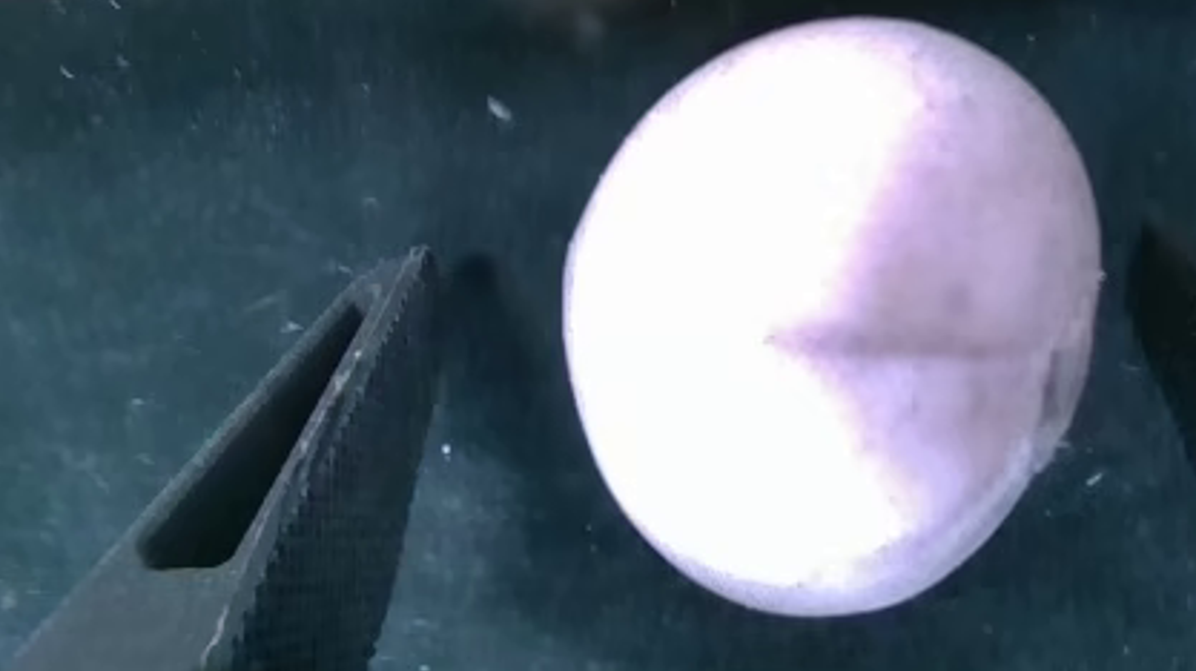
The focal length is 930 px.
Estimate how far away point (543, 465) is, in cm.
14.4
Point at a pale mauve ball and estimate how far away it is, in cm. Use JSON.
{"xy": [833, 268], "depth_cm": 8.5}
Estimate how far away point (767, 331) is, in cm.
8.6
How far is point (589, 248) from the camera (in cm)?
10.2
